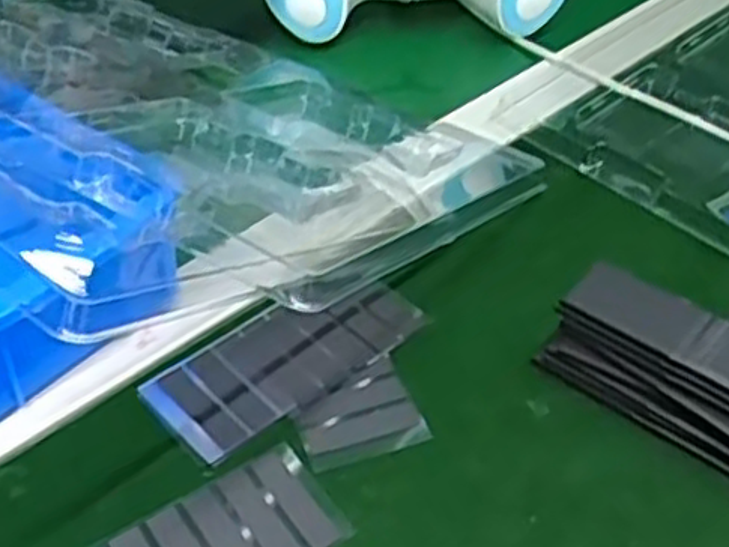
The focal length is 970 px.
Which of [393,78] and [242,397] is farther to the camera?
[393,78]

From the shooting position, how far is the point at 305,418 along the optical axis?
401 mm

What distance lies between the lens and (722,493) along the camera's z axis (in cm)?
38.7

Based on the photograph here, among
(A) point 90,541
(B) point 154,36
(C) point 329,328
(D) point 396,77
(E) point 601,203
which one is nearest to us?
(A) point 90,541

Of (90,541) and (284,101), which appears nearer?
(90,541)

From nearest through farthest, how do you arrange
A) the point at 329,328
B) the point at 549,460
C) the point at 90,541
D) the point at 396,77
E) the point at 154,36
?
1. the point at 90,541
2. the point at 549,460
3. the point at 329,328
4. the point at 154,36
5. the point at 396,77

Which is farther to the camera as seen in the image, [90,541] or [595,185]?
[595,185]

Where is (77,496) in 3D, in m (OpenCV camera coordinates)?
(-0.110, 0.086, 0.370)

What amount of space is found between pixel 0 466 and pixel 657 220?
1.127 feet

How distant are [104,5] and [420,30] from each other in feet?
0.710

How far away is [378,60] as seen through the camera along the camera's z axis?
686mm

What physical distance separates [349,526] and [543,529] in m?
0.073

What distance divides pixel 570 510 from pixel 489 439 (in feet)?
0.139

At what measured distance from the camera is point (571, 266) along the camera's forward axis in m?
0.478

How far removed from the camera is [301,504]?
37.0 cm

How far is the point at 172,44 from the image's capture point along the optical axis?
583mm

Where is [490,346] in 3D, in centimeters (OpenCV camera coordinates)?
(5.8, 3.3, 44.5)

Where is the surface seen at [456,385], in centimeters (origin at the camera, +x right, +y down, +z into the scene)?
(3.9, 4.8, 41.9)

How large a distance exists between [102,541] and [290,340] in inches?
4.78

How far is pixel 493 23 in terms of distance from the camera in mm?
648

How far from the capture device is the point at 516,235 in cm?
50.3

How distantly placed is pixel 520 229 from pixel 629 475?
6.24 inches

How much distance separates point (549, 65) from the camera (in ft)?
2.054
